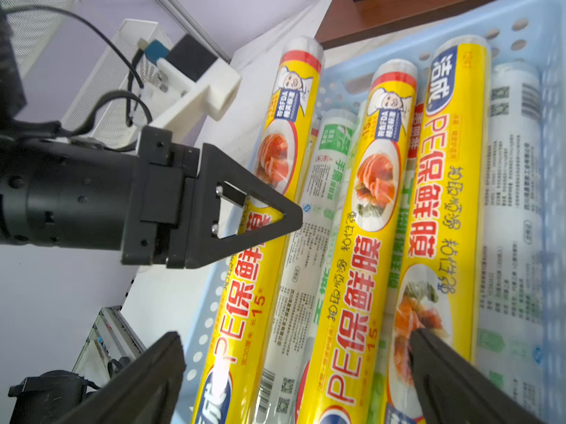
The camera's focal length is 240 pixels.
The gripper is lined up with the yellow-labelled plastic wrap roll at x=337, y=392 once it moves 24 millimeters right and 61 millimeters down.
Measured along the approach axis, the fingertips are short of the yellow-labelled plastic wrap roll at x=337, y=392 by 15 millimeters.
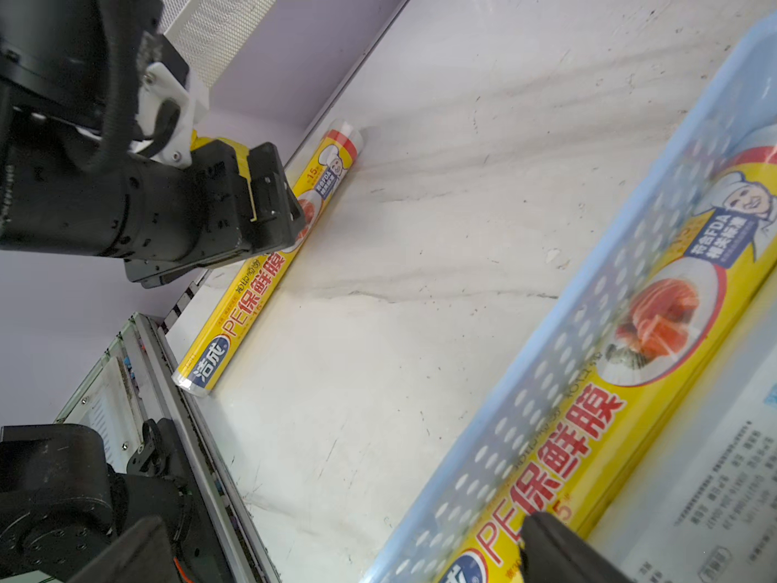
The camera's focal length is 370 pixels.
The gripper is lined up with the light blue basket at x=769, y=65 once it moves 190 millimeters right and 110 millimeters up.
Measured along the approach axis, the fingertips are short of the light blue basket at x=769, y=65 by 135 millimeters.
